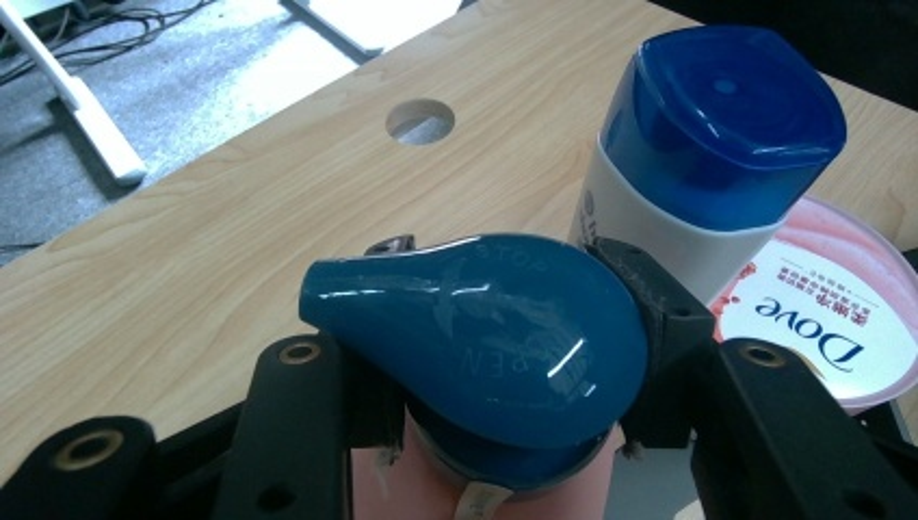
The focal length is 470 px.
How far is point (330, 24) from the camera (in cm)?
150.8
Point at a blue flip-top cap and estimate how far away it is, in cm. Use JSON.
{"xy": [722, 137], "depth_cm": 8.4}
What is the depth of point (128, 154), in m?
1.160
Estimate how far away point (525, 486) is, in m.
0.083
